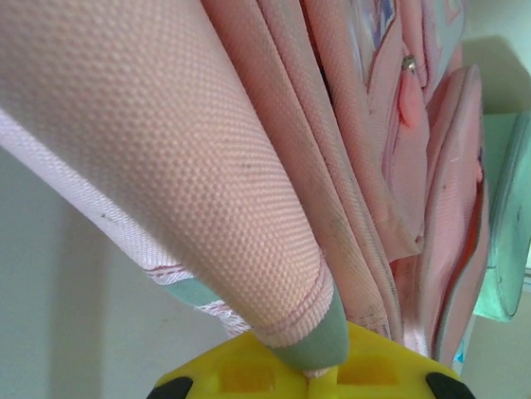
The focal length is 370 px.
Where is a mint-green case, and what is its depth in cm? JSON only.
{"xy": [509, 135], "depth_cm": 45.8}
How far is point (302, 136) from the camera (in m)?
0.084
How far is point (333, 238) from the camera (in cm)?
9.6
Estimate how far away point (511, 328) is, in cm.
79.6
